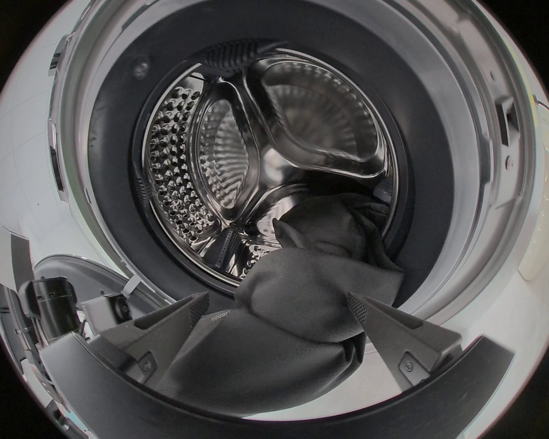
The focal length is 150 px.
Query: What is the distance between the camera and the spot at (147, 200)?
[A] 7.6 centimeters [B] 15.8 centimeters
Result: B
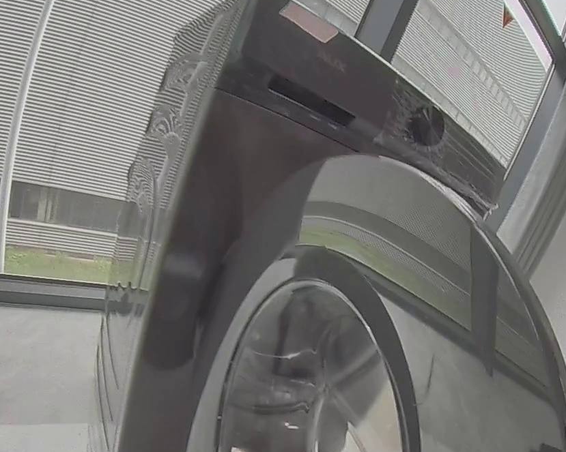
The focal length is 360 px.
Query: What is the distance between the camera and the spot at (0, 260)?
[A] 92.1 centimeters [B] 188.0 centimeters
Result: A
